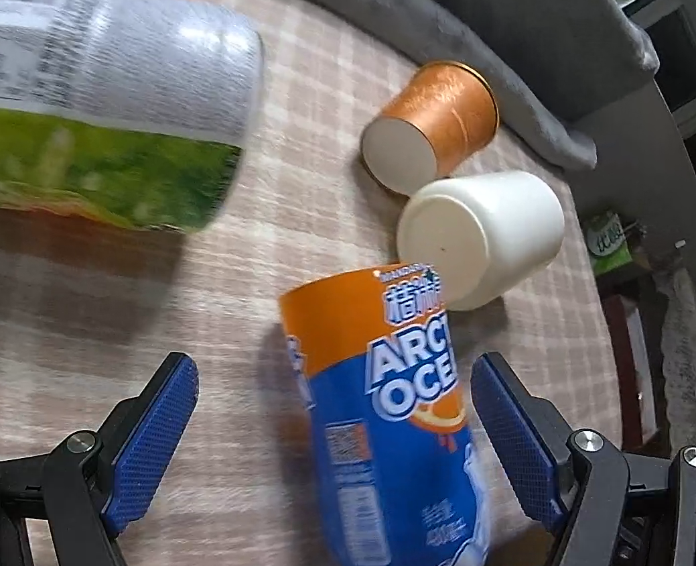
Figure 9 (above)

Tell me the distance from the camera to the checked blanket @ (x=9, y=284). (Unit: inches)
4.4 in
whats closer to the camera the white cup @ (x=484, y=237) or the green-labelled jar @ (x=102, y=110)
The green-labelled jar
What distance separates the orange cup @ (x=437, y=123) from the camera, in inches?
8.4 in
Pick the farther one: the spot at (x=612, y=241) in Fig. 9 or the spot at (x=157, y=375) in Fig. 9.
The spot at (x=612, y=241) in Fig. 9
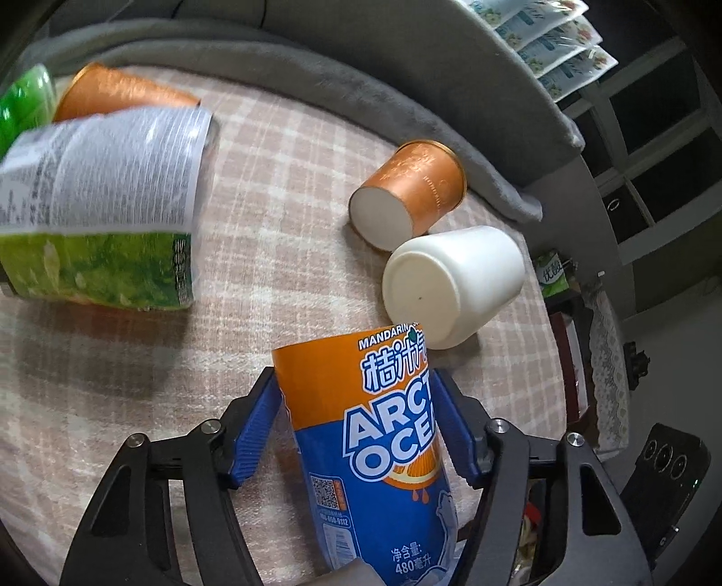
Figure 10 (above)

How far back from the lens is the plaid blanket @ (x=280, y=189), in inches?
7.1 in
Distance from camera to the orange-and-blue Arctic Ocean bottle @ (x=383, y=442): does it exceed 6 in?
No
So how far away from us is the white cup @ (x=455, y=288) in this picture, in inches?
5.5 in
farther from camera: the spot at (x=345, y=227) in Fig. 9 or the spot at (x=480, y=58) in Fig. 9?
The spot at (x=480, y=58) in Fig. 9
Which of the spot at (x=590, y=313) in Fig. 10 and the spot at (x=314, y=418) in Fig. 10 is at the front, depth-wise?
The spot at (x=314, y=418) in Fig. 10
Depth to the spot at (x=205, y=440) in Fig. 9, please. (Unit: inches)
5.6 in
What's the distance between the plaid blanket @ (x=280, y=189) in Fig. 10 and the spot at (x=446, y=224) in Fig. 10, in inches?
7.1 in
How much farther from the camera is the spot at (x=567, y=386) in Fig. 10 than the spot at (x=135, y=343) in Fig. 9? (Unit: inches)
15.7 in
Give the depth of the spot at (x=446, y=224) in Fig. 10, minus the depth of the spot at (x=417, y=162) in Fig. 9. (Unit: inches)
2.2 in
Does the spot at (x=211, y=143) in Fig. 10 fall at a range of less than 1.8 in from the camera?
No
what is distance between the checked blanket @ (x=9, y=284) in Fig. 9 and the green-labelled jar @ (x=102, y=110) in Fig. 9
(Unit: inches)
3.1 in
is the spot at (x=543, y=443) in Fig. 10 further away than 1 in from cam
Yes
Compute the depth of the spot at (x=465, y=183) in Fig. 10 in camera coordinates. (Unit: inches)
8.0 in
